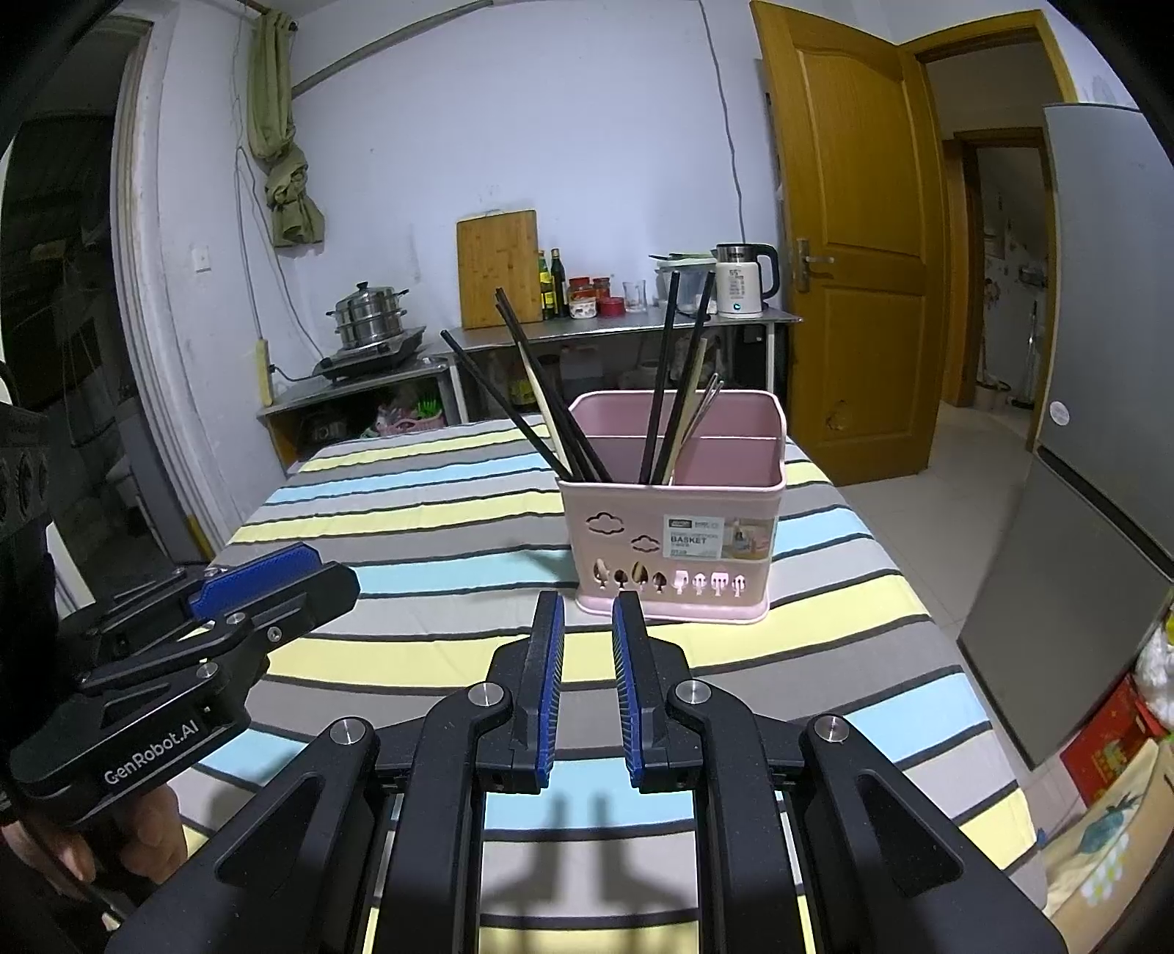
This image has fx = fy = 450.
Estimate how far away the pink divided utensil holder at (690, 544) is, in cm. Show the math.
Physical size: about 13.7 cm
Edge pixels: (563, 503), (779, 507)
Size in pixels = sqrt((779 - 563)^2 + (507 - 503)^2) = 216 px
Distance from the camera = focal length * physical size / size in pixels = 450 * 13.7 / 216 = 28.5 cm
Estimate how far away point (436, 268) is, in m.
1.54
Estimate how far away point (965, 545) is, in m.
1.23
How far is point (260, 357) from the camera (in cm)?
121.4
